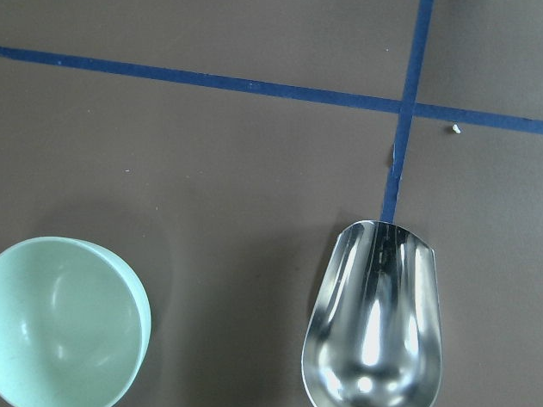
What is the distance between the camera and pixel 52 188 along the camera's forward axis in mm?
341

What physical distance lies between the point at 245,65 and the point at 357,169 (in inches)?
4.75

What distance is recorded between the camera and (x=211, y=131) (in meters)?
0.322

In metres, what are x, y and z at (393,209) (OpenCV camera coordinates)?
(0.095, 0.005, 0.308)

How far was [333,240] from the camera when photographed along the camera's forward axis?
31.5cm

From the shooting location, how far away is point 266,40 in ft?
1.028

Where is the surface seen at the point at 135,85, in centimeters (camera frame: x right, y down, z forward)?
(-11.2, -9.7, 32.8)

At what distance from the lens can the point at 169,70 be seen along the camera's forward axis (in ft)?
1.061

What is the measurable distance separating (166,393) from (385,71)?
31.8 cm

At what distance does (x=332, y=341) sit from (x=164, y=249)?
153 millimetres

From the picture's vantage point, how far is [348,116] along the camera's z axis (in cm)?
30.9

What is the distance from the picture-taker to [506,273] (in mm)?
302

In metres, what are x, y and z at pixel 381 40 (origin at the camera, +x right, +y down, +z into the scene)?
(0.084, -0.124, 0.303)

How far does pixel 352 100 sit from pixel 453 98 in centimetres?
7.5

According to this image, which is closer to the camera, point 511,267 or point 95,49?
point 511,267

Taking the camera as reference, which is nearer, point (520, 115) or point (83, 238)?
point (520, 115)

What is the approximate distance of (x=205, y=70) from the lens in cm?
32.0

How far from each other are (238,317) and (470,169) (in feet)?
0.707

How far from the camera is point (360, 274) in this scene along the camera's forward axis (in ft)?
0.964

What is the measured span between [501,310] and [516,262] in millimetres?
39
